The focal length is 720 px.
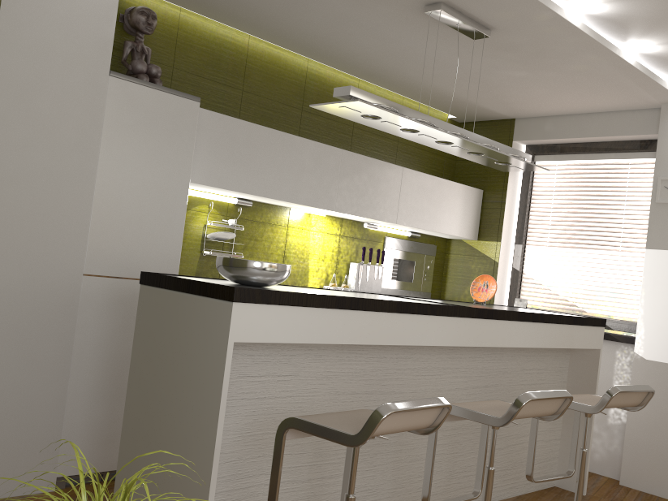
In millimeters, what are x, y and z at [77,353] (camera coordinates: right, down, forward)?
(-1264, 508, 3580)

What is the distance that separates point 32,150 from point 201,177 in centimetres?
102

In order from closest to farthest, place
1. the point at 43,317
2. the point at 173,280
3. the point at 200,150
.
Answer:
the point at 173,280
the point at 43,317
the point at 200,150

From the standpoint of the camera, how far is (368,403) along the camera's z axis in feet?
11.1

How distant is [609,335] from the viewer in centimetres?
514

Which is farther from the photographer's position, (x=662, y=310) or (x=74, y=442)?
(x=662, y=310)

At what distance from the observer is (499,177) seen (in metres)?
6.02

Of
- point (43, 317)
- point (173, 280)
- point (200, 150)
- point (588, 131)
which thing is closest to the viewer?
point (173, 280)

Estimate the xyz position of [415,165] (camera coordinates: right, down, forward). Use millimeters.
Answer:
(684, -710, 5985)

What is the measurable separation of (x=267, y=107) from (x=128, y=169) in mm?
1427

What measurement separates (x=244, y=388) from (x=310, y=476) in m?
0.58

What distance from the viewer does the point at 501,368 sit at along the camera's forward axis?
4146mm

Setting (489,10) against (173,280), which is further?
(489,10)

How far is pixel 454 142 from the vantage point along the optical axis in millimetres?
3814

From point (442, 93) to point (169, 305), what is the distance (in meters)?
3.32

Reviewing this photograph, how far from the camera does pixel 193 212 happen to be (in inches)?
178

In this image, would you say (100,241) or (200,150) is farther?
(200,150)

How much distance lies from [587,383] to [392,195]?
1884 mm

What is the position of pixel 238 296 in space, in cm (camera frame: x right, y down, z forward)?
(-34, 16, 256)

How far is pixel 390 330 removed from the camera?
10.3ft

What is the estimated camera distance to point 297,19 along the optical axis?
4237 mm

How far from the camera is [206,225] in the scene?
15.1ft

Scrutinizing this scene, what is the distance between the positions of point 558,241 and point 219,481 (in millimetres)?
3862
